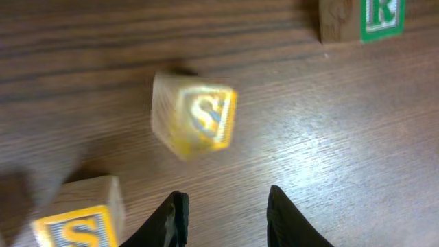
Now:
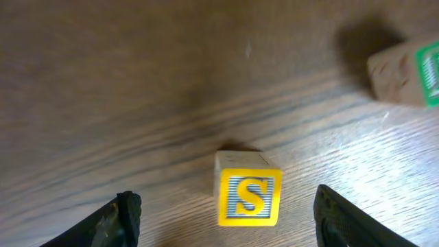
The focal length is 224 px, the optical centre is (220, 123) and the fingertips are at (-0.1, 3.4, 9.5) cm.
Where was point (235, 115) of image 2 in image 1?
[186, 25]
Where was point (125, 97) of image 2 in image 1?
out of view
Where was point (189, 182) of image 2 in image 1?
[125, 93]
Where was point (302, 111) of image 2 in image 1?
[253, 36]
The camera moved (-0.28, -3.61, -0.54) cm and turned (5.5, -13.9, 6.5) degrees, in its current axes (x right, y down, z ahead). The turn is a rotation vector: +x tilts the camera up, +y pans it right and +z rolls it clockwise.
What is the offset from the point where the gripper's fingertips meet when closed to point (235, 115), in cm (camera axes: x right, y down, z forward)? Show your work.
In image 1: (186, 25)
Lens distortion: small
Corrected for the turn = (186, 25) rotated by (-5.5, 13.9, -6.5) degrees = (232, 52)
Shift in y = 52 − 115 = -63 px
Pixels from centre = 52 − 123 = -71 px
Depth = (focal length × move down − pixels from centre × move ahead) ÷ shift = (224 × (-3.61) − (-71) × (-0.54)) ÷ (-63) = (-808.64 − 38.34) ÷ (-63) = -846.98 ÷ (-63) = 13.4 cm
Right of the camera = (x − centre x) × depth ÷ focal length = (235 − 220) × 13.4 ÷ 224 = 0.9 cm
Down from the camera = (y − centre y) × depth ÷ focal length = (115 − 123) × 13.4 ÷ 224 = -0.5 cm
From the fingertips = (right, down, depth) − fingertips = (0.9, -0.5, 13.4) − (-0.1, 3.4, 9.5) = (1.0, -3.9, 3.9) cm
Is that point where the fingertips would close? no
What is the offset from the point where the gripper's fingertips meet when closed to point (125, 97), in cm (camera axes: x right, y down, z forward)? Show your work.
In image 1: out of view, so can't triangulate
Depth ≈ 12.8 cm
Right of the camera = (x − centre x) × depth ÷ focal length = (125 − 220) × 12.8 ÷ 224 = -5.4 cm
Down from the camera = (y − centre y) × depth ÷ focal length = (97 − 123) × 12.8 ÷ 224 = -1.5 cm
From the fingertips = (right, down, depth) − fingertips = (-5.4, -1.5, 12.8) − (-0.1, 3.4, 9.5) = (-5.3, -4.9, 3.3) cm
Is that point where the fingertips would close? no
